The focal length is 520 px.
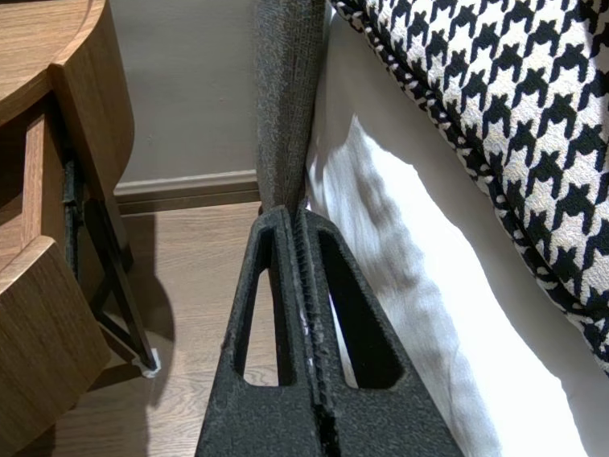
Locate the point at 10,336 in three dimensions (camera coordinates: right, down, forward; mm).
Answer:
(-161, 59, 263)

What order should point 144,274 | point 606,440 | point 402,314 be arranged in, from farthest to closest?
point 144,274 → point 402,314 → point 606,440

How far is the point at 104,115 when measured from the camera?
449mm

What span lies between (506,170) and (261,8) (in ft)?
1.166

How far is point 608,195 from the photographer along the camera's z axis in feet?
0.776

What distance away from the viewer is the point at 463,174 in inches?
12.67

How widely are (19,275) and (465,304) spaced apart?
24.4 cm

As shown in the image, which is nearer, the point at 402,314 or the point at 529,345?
the point at 529,345

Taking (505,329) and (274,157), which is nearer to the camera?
(505,329)

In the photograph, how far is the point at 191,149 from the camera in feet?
3.061

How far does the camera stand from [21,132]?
441 mm

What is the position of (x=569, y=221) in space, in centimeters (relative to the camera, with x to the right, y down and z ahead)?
(11.5, -0.3, 24.2)

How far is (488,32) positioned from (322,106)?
25.0 cm

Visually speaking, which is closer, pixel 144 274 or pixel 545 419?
pixel 545 419

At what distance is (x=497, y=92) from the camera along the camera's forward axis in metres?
0.265

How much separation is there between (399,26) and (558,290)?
174mm

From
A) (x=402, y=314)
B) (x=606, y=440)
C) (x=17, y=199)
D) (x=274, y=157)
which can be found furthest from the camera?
(x=274, y=157)

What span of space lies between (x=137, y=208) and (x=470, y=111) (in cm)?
87.0

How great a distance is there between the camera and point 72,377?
32.9 cm

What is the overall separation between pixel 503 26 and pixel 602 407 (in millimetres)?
192

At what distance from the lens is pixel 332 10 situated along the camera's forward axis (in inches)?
18.70

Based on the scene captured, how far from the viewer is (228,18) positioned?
74.3 centimetres

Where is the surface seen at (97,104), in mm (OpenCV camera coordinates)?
(-179, -107, 432)
